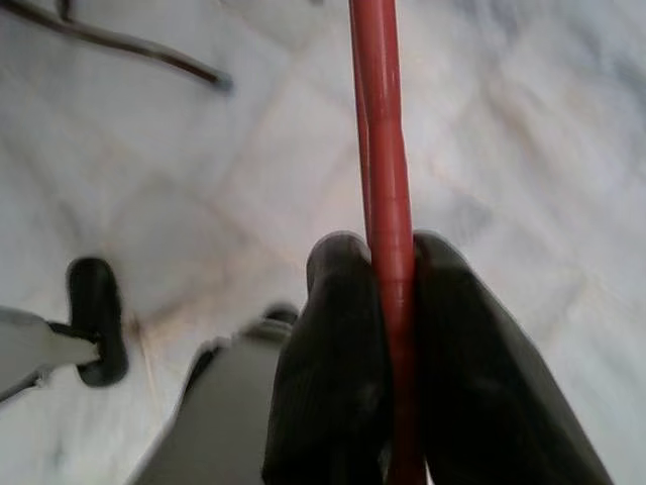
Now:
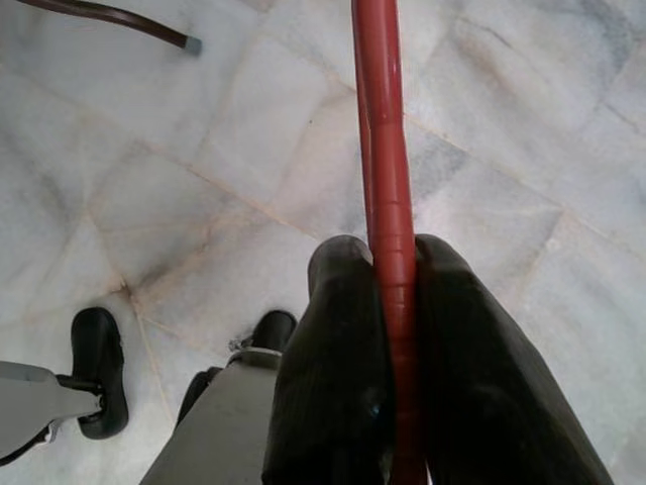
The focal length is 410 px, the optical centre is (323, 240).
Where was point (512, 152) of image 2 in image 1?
[538, 213]
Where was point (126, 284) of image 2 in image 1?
[135, 318]
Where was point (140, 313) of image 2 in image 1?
[147, 349]
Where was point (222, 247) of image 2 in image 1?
[237, 289]
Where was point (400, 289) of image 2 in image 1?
on the gripper
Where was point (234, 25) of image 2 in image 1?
[266, 65]
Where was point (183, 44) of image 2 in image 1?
[213, 82]
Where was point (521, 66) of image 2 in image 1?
[552, 127]
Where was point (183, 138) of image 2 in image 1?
[205, 175]
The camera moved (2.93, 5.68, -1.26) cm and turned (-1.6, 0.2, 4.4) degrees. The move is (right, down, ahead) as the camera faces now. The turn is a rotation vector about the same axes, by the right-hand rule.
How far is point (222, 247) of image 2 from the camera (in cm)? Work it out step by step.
Same point in image 1: (237, 289)
Lens distortion: small
Corrected for the turn = (237, 289) rotated by (1.6, -0.2, -4.4) degrees = (239, 284)
Shift in y = 284 - 247 = 37 px
Pixels from centre = 284 - 240 = 44 px
Depth = (focal length × move down - pixels from centre × move ahead) / shift = (410 × 5.68 - 44 × (-1.26)) / 37 = (2328.8 - (-55.44)) / 37 = 2384.24 / 37 = 64.4 cm
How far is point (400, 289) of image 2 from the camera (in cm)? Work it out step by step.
Same point in image 1: it moves with the camera, so can't triangulate
Estimated depth ≈ 7.5 cm
